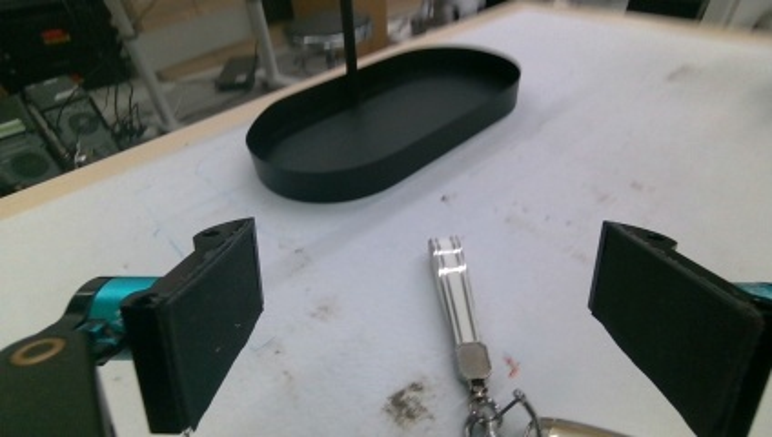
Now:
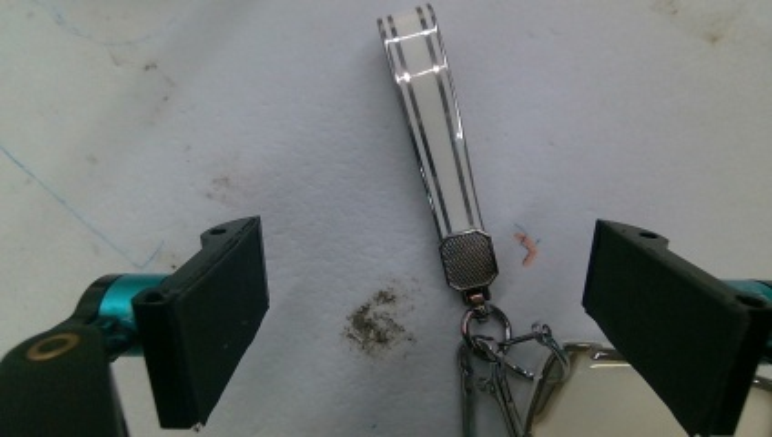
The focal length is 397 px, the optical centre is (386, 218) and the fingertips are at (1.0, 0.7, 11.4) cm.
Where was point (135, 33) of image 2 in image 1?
[296, 236]
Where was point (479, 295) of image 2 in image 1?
[480, 387]
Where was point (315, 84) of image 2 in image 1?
[390, 269]
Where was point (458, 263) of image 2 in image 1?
[466, 360]
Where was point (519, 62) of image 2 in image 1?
[504, 272]
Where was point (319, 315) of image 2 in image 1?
[368, 394]
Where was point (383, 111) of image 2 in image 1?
[427, 286]
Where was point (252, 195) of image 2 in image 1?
[340, 318]
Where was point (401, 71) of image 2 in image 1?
[442, 267]
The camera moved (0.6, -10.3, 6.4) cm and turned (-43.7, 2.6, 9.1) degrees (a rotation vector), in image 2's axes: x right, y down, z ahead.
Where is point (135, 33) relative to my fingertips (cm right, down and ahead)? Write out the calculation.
Same point in image 1: (296, 236)
Lens distortion: small
Corrected for the turn = (296, 236) rotated by (43.7, -2.6, -9.1) degrees = (220, -105)
Shift in y = -105 - 33 = -138 px
Pixels from centre = -105 - 218 = -323 px
Depth = (focal length · move down - pixels from centre · move ahead) / shift = (397 · (-10.3) - (-323) · 6.4) / (-138) = (-4089.1 - (-2067.2)) / (-138) = -2021.9 / (-138) = 14.7 cm
Right of the camera = (x - centre x) · depth / focal length = (135 - 386) · 14.7 / 397 = -9.3 cm
Down from the camera = (y - centre y) · depth / focal length = (33 - 218) · 14.7 / 397 = -6.9 cm
From the fingertips = (right, down, depth) - fingertips = (-9.3, -6.9, 14.7) - (1.0, 0.7, 11.4) = (-10.3, -7.6, 3.3) cm
Is that point where the fingertips would close? no
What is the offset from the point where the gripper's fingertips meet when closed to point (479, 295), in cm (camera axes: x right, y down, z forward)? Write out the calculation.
Same point in image 1: (480, 387)
Lens distortion: small
Corrected for the turn = (480, 387) rotated by (43.7, -2.6, -9.1) degrees = (460, 54)
Shift in y = 54 - 295 = -241 px
Pixels from centre = 54 - 218 = -164 px
Depth = (focal length · move down - pixels from centre · move ahead) / shift = (397 · (-10.3) - (-164) · 6.4) / (-241) = (-4089.1 - (-1049.6)) / (-241) = -3039.5 / (-241) = 12.6 cm
Right of the camera = (x - centre x) · depth / focal length = (479 - 386) · 12.6 / 397 = 3.0 cm
Down from the camera = (y - centre y) · depth / focal length = (295 - 218) · 12.6 / 397 = 2.4 cm
From the fingertips = (right, down, depth) - fingertips = (3.0, 2.4, 12.6) - (1.0, 0.7, 11.4) = (2.0, 1.7, 1.2) cm
Is that point where the fingertips would close? no
